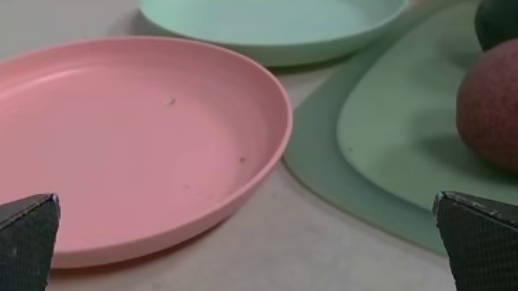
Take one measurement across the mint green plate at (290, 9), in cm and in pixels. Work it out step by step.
Actual size ≈ 17.8 cm
Opposite edges: (141, 9), (401, 9)
Apparent size = 401 - 141 = 260 px
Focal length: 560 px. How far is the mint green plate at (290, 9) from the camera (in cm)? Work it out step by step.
Depth = focal length · actual size / apparent size = 560 · 17.8 / 260 = 38.3 cm
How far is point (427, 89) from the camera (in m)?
0.30
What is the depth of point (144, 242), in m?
0.20
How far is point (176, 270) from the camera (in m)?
0.21
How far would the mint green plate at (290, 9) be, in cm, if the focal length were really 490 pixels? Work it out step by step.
Depth = focal length · actual size / apparent size = 490 · 17.8 / 260 = 33.5 cm
